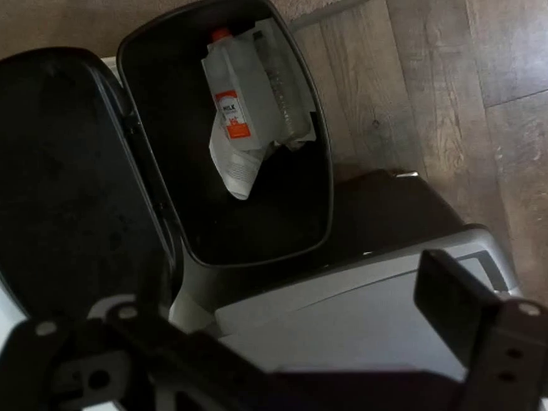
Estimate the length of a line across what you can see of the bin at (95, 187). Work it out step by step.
Real size ≈ 36.1 cm
Edge pixels: (116, 58), (180, 278)
Size in the image = √((180 - 116)² + (278 - 58)²) = 229 px
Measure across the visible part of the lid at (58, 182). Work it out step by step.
Real size ≈ 32.5 cm
Edge pixels: (11, 57), (101, 297)
Size in the image = √((101 - 11)² + (297 - 57)²) = 256 px
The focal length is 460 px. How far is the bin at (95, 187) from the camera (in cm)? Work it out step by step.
Depth = focal length × real size / size in the image = 460 × 36.1 / 229 = 72.5 cm
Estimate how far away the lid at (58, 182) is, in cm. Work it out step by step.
Depth = focal length × real size / size in the image = 460 × 32.5 / 256 = 58.4 cm
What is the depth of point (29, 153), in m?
0.566
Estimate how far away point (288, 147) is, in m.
1.131
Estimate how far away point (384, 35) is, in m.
1.091
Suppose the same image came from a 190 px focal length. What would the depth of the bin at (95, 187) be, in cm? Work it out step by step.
Depth = focal length × real size / size in the image = 190 × 36.1 / 229 = 30.0 cm
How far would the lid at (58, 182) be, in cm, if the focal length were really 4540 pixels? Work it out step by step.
Depth = focal length × real size / size in the image = 4540 × 32.5 / 256 = 576.4 cm
